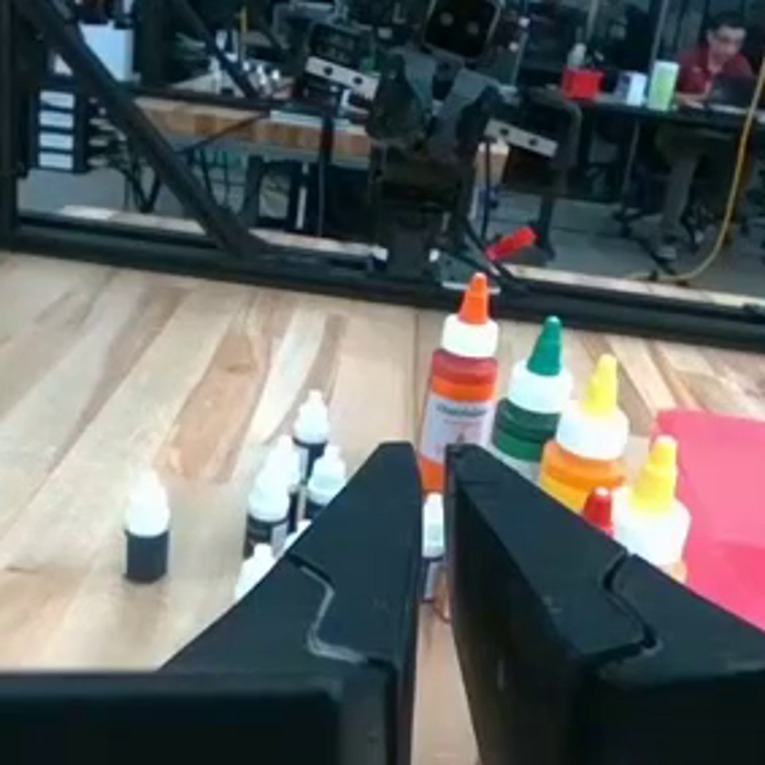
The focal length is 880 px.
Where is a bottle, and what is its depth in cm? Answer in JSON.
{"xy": [587, 450], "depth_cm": 35.0}
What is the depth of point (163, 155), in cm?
73.8
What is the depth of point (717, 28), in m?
4.424
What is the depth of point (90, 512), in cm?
41.4
